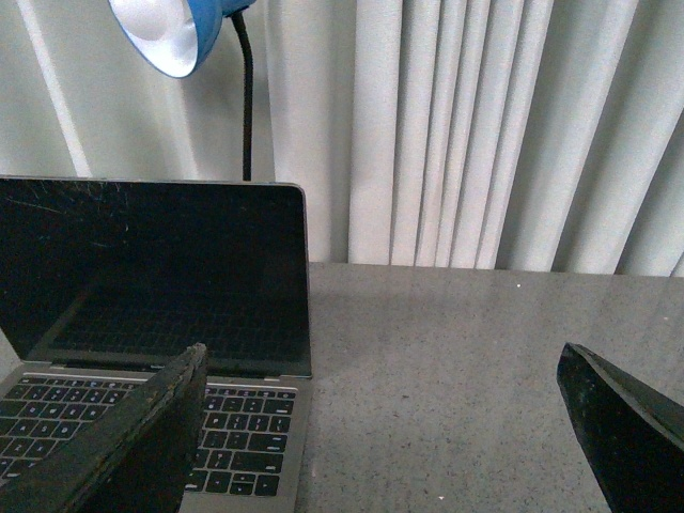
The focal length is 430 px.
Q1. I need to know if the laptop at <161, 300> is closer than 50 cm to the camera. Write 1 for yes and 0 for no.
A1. 1

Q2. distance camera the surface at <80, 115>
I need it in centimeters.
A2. about 53.4 cm

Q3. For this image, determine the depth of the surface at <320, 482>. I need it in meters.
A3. about 0.339 m

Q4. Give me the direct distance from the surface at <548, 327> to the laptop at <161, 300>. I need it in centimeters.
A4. about 43.2 cm

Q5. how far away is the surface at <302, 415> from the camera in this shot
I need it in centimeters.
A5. about 38.9 cm

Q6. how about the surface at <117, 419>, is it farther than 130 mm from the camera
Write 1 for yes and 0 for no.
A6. 0

